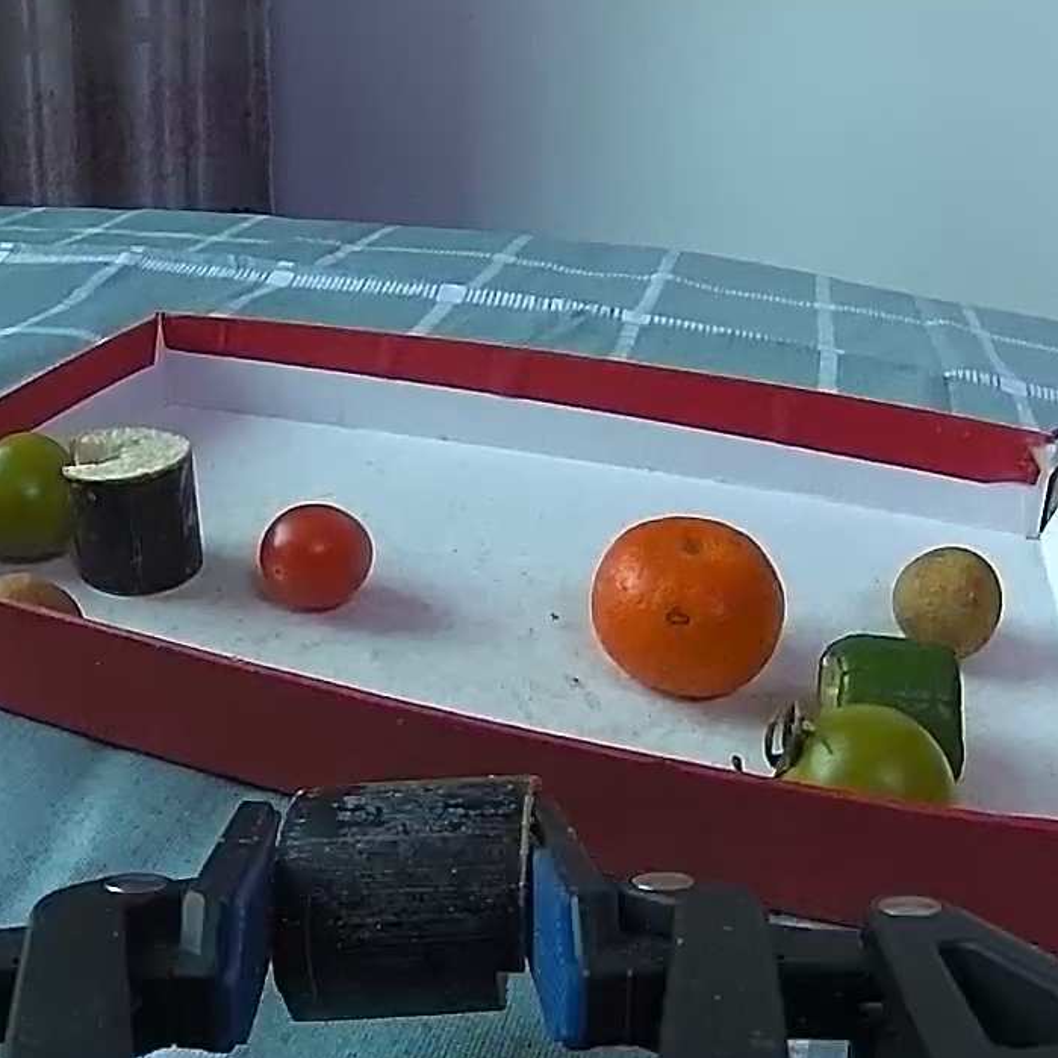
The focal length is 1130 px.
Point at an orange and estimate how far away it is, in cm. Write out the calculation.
Location: (690, 606)
Edge pixels: (591, 607), (783, 607)
Apparent size = 783 - 591 = 192 px
Actual size ≈ 4.4 cm
Depth = focal length · actual size / apparent size = 1130 · 4.4 / 192 = 25.9 cm
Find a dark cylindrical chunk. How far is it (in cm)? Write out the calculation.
Location: (135, 497)
Edge pixels: (124, 428), (142, 595)
Apparent size = √((142 - 124)² + (595 - 428)²) = 168 px
Actual size ≈ 4.5 cm
Depth = focal length · actual size / apparent size = 1130 · 4.5 / 168 = 30.3 cm
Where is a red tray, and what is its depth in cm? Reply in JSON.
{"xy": [488, 469], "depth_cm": 36.1}
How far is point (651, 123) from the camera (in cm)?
114.3
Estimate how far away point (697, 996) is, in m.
0.076
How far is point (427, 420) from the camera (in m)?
0.383
